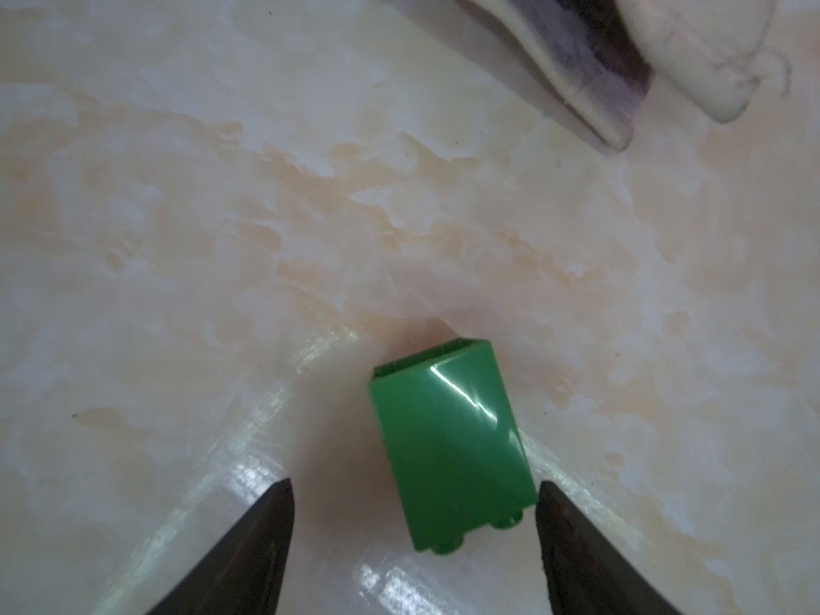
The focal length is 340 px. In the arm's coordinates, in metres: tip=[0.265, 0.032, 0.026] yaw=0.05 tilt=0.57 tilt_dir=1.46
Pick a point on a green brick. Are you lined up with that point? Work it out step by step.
Green brick: pixel (448, 442)
Spot straight below the gripper: (414, 495)
Error right in the image: about 0.007 m
Error up in the image: about 0.017 m
Image right, in the arm's axes = (cos(yaw), sin(yaw)) = (cos(0.05), sin(0.05)) = (0.999, 0.050)
Image up, in the arm's axes = (-sin(yaw), cos(yaw)) = (-0.050, 0.999)
Move = error right * image right + error up * image up = 0.007 * (0.999, 0.050) + 0.017 * (-0.050, 0.999) = (0.006, 0.017) m
New position = tip + move = (0.265, 0.032) + (0.006, 0.017) = (0.271, 0.049) m
Distance to move = sqrt(0.006^2 + 0.017^2) = 0.018 m
Lined up (within 0.02 m)? 0.018 < 0.02, so yes
